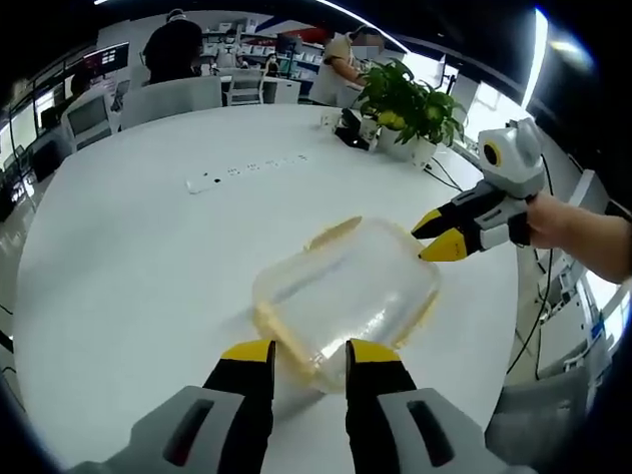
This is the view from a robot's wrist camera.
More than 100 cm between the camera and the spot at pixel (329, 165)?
No

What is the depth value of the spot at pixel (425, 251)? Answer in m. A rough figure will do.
Approx. 0.19 m

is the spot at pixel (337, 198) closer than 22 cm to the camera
No

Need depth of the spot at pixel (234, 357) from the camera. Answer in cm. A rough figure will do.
Approx. 8 cm

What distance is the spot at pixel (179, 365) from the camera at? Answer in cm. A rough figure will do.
Approx. 14 cm

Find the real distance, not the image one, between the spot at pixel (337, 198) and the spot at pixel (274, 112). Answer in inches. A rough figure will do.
Approx. 23 in

